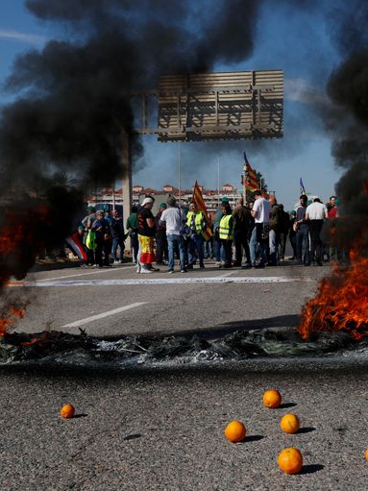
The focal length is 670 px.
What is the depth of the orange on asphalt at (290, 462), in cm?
312.9
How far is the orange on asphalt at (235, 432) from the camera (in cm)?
360.2
